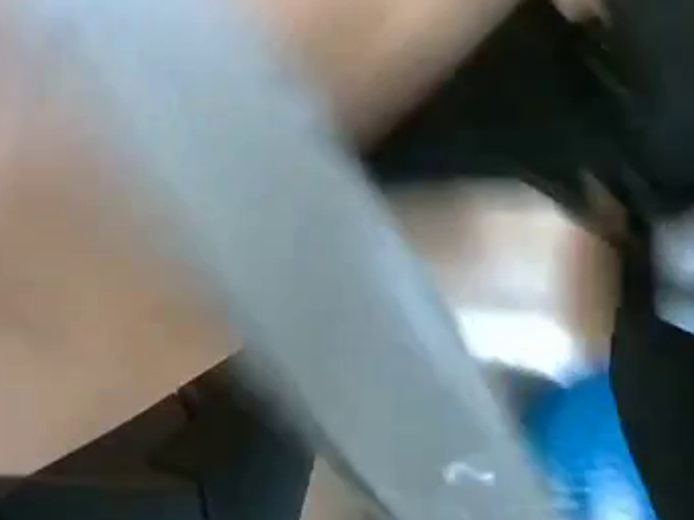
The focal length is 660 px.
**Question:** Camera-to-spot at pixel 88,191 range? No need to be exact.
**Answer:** 139 mm.

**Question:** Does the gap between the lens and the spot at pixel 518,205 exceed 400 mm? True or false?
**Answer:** False.

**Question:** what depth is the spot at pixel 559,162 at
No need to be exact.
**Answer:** 149 mm.

